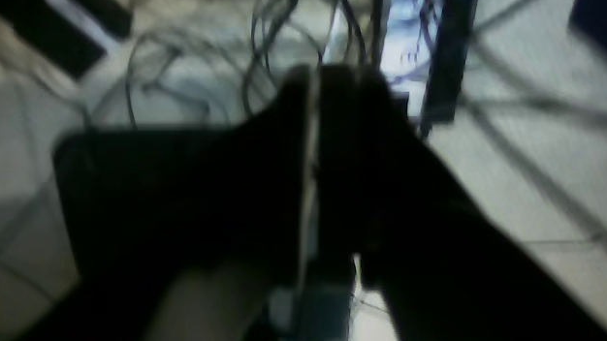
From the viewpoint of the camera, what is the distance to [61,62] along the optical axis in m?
0.579

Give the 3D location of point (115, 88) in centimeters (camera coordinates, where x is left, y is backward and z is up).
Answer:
(20.9, -59.7, 9.3)

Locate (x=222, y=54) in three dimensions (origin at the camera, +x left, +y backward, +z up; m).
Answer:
(0.087, -0.569, 0.126)

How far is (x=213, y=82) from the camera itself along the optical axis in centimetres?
58.9

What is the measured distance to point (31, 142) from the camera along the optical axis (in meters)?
0.644

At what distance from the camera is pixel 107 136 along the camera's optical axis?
0.630 m

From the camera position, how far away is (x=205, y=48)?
1.862ft

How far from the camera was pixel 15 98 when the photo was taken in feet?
2.007

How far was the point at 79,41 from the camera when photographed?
1.833 feet

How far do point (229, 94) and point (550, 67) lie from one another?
35.9cm

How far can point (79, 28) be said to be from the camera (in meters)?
0.552

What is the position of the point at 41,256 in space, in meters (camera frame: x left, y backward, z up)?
(0.352, -0.740, -0.114)

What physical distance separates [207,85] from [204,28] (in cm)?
6.6

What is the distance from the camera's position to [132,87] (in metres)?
0.593
